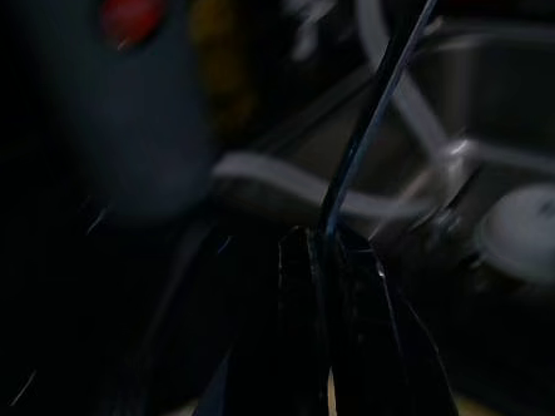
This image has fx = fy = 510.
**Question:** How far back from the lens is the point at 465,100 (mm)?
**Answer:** 737

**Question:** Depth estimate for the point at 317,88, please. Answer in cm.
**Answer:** 58.3

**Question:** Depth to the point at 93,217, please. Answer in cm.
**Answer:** 41.0

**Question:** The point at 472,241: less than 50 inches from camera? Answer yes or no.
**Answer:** Yes.

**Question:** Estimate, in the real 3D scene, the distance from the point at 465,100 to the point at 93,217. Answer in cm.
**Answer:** 56.2

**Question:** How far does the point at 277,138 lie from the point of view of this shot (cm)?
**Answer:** 51.2

